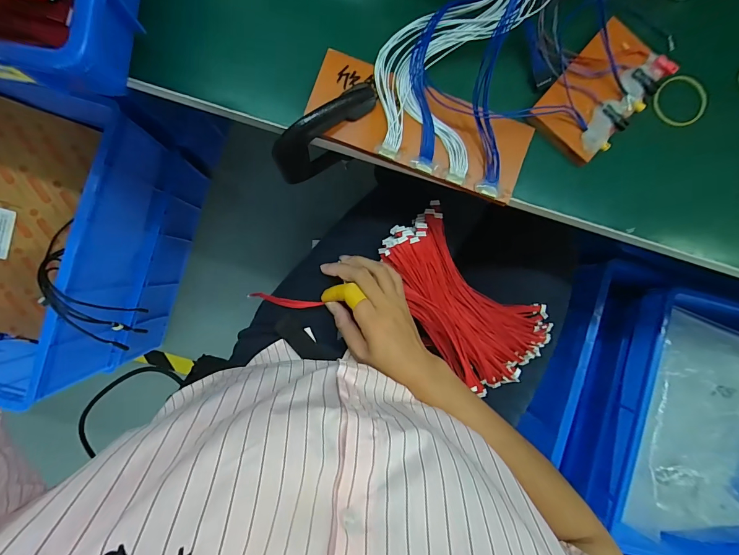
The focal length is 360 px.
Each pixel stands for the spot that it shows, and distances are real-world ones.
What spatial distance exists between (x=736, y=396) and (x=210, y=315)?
1.13 meters

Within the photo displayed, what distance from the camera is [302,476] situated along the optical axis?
0.22 m

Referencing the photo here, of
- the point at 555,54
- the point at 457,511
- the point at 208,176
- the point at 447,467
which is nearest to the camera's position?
the point at 457,511

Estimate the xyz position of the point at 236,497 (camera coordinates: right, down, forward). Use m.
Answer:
(-0.071, 0.117, 0.192)

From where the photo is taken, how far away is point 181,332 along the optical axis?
100.5 cm

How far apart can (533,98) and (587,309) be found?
438 millimetres

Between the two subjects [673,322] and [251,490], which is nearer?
[251,490]

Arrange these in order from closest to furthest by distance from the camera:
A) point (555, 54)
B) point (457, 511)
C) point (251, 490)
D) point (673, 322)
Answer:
point (251, 490) → point (457, 511) → point (555, 54) → point (673, 322)

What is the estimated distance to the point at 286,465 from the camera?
0.710 feet

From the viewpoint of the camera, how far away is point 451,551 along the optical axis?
220 millimetres

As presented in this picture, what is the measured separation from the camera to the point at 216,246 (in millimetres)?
1006

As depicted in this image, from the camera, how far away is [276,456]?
0.22 meters

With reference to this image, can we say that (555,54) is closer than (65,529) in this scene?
No

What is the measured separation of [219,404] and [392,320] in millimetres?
186

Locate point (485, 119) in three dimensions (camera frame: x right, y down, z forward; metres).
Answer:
(0.097, -0.132, 0.308)

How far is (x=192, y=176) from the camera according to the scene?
88.5 cm

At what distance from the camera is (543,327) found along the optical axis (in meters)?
0.46

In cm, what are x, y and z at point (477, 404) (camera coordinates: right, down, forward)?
(11.9, 14.1, 41.3)

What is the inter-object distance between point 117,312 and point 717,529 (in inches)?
45.94

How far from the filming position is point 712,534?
2.137 feet

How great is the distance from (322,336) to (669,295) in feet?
1.91

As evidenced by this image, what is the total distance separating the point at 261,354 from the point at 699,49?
1.803 ft

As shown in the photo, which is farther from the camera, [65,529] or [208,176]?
[208,176]
